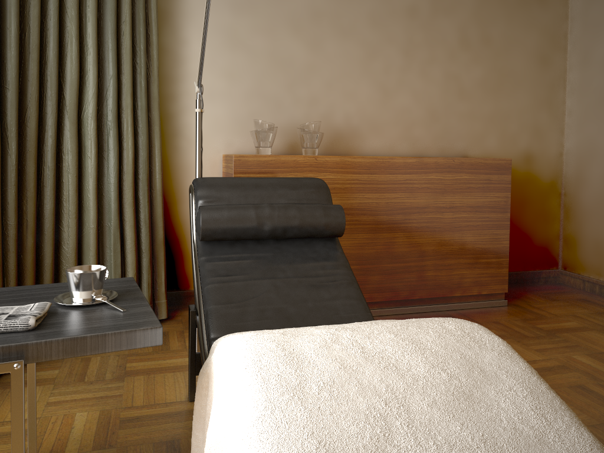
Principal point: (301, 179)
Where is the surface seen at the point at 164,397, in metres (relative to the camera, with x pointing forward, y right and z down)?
(1.91, -0.50, 0.80)

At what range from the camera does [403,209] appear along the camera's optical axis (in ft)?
9.63

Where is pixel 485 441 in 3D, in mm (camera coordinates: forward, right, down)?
(853, 300, 429)

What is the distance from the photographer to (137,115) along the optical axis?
2.64 meters

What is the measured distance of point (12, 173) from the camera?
2084mm

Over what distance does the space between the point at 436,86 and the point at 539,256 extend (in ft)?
4.76

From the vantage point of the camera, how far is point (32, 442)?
1484 millimetres

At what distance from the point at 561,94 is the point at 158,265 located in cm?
299

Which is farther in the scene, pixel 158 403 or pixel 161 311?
pixel 161 311

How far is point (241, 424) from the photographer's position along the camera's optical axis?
0.87 metres

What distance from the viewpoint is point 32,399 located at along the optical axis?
1479 millimetres

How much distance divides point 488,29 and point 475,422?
3.16 meters

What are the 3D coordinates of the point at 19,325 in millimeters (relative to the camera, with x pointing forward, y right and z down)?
(1071, -580, 299)

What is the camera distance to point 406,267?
2.95m

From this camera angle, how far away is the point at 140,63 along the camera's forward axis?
8.66 ft

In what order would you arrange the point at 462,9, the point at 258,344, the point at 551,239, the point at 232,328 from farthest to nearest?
1. the point at 551,239
2. the point at 462,9
3. the point at 232,328
4. the point at 258,344

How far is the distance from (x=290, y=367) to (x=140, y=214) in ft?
6.14

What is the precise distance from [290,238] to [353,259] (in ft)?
3.10

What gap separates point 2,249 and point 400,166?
6.46 feet

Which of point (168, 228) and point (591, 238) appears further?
point (591, 238)

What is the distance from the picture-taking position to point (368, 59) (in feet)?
10.8

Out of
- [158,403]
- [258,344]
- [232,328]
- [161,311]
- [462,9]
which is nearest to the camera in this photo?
[258,344]

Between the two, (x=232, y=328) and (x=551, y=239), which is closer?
(x=232, y=328)
